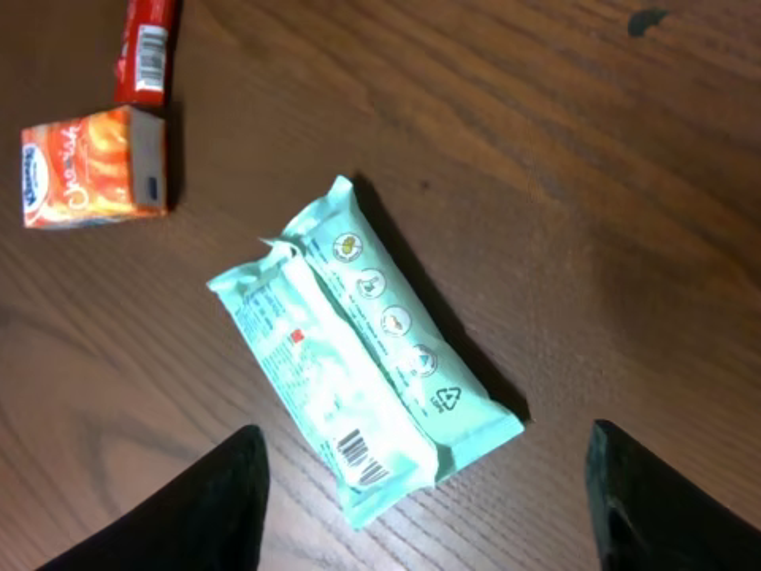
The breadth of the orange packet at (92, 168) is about 2.8 inches.
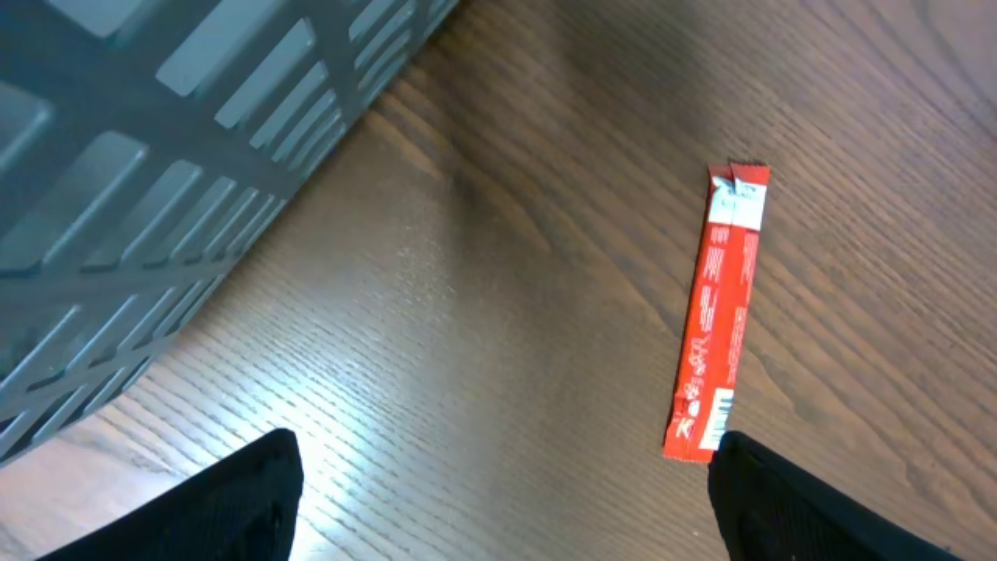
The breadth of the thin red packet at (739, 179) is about 1.2 inches.
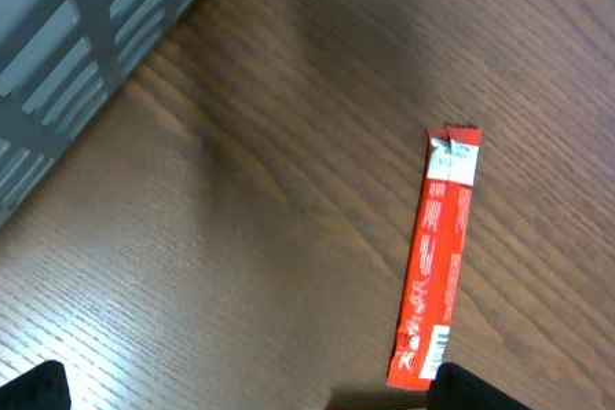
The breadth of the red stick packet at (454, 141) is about 1.1 inches.
